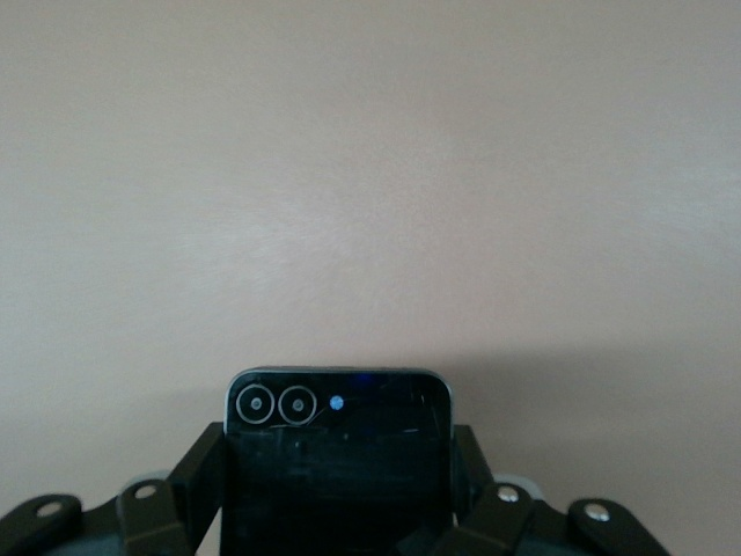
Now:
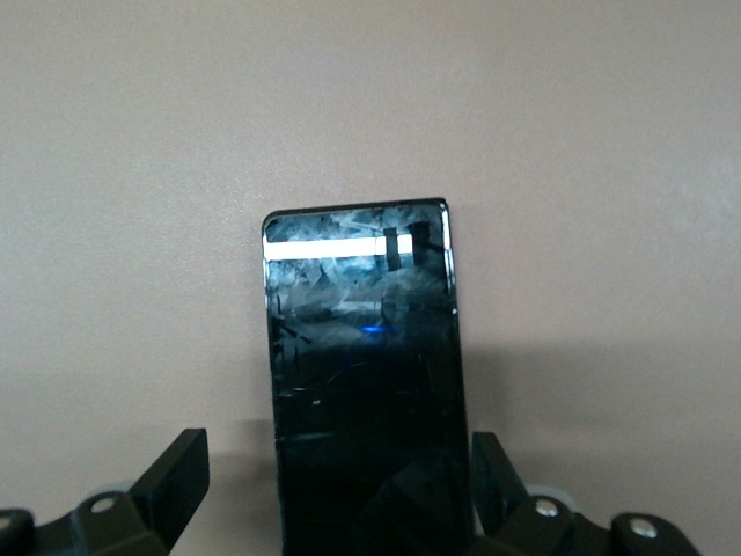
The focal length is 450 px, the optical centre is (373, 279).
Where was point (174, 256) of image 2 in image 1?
[219, 313]
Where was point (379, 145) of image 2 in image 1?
[378, 213]
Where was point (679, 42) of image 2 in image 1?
[609, 116]
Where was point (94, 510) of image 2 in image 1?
on the gripper
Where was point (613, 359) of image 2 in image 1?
[577, 372]
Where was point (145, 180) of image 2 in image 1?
[192, 253]
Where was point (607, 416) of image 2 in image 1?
[576, 418]
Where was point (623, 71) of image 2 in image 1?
[568, 141]
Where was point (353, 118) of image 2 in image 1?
[356, 193]
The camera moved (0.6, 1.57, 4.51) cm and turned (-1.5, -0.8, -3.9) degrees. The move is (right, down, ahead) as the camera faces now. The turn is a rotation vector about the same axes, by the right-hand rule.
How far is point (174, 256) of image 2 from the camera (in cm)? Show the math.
In image 1: (219, 313)
Lens distortion: small
Without the rotation = (219, 313) rotated by (1.5, 0.8, 3.9) degrees = (225, 291)
Shift in x = 225 − 174 = 51 px
Pixels from centre = 225 − 373 = -148 px
Depth = (focal length × move right − pixels from centre × move ahead) / shift = (450 × 0.6 − (-148) × 4.51) / 51 = (270 − (-667.48)) / 51 = 937.48 / 51 = 18.4 cm
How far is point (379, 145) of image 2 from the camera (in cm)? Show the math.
In image 1: (378, 213)
Lens distortion: small
Without the rotation = (378, 213) rotated by (1.5, 0.8, 3.9) degrees = (389, 202)
Shift in y = 202 − 145 = 57 px
Pixels from centre = 202 − 279 = -77 px
Depth = (focal length × move down − pixels from centre × move ahead) / shift = (450 × 1.57 − (-77) × 4.51) / 57 = (706.5 − (-347.27)) / 57 = 1053.77 / 57 = 18.5 cm
